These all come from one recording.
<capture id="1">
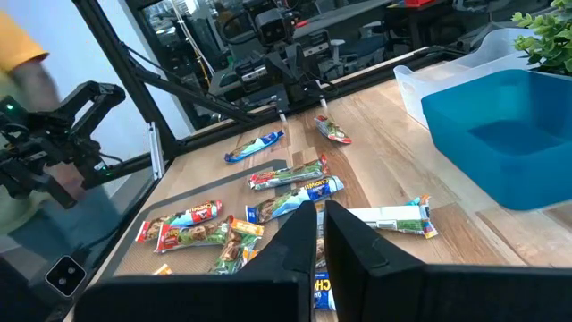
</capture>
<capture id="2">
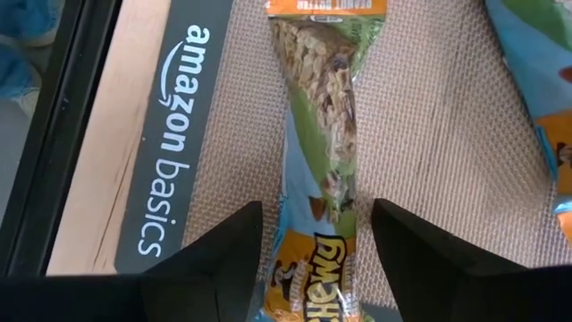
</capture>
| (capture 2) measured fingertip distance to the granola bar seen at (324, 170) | 2.4 centimeters |
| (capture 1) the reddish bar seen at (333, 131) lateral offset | Right: 6.2 centimeters |
